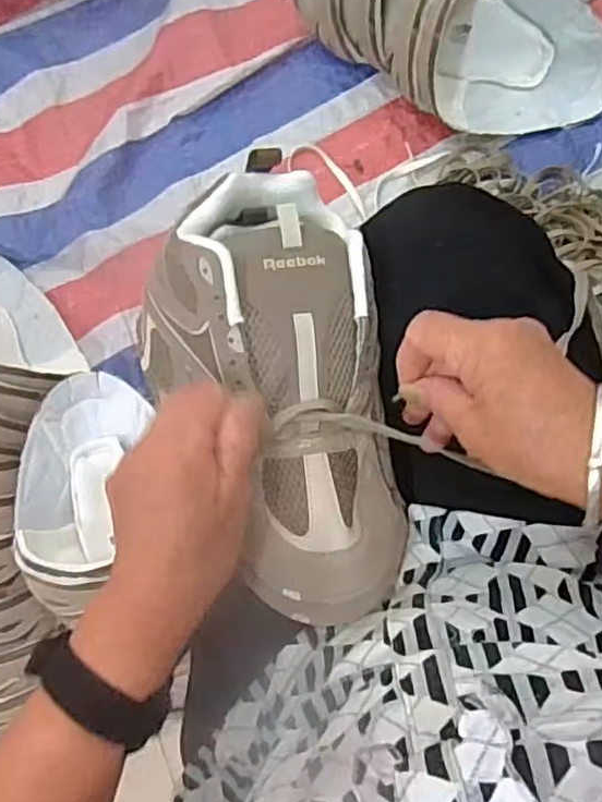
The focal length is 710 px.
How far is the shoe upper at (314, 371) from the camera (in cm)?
40.0
